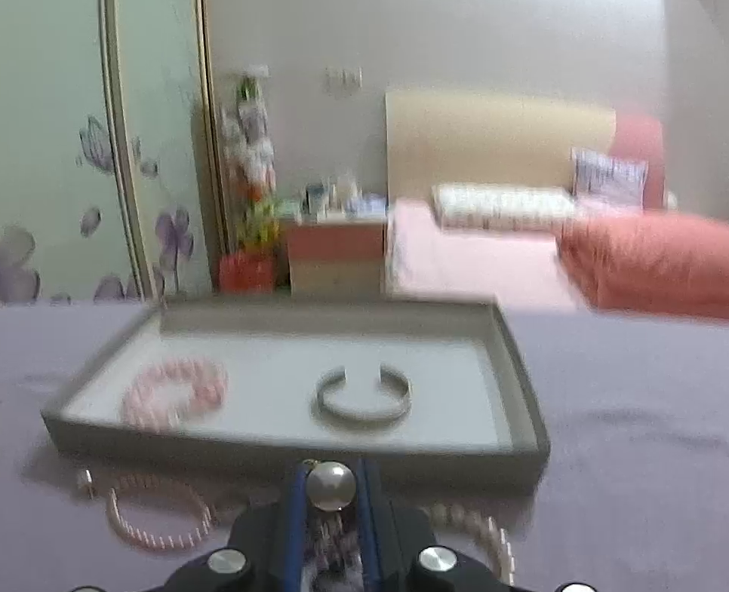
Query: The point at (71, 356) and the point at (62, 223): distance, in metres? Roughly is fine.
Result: 1.0m
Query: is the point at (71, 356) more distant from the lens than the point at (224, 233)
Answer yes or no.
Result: No
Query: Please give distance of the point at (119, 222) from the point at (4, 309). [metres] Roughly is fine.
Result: 1.0m
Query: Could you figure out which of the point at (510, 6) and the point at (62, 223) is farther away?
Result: The point at (510, 6)
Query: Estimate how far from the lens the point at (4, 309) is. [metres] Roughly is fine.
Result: 0.5m
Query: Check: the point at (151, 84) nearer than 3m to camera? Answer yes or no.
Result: Yes
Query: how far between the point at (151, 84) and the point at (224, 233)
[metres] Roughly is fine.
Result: 1.0m
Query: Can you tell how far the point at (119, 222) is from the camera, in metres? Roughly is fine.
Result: 1.5m
